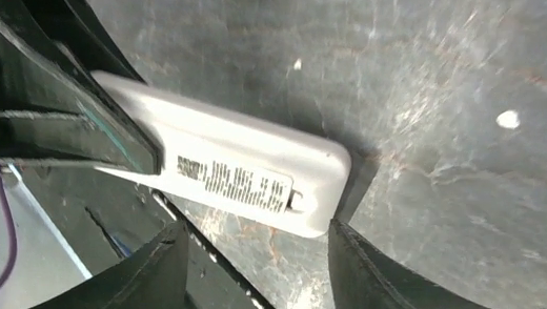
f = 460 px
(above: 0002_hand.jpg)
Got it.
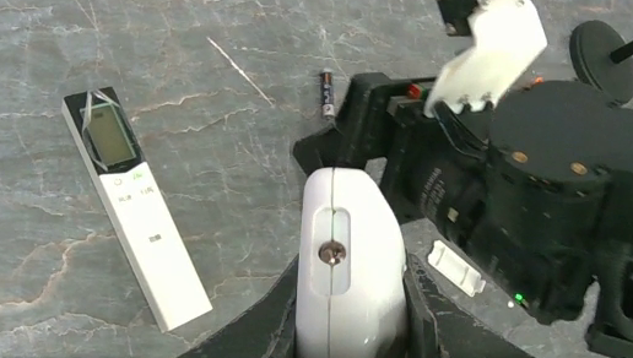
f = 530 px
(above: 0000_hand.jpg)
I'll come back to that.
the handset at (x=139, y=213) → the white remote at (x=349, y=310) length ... 25.2 cm
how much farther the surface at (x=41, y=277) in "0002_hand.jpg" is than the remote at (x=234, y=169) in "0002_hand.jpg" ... 23.9 cm
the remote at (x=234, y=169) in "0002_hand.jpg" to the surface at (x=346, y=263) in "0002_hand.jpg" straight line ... 10.0 cm
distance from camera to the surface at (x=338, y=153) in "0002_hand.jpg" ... 19.7 cm
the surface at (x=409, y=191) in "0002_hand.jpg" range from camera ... 19.7 cm
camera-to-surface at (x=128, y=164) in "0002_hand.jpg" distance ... 20.3 cm
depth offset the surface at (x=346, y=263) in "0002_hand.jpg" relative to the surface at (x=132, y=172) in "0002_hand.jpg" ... -10.5 cm
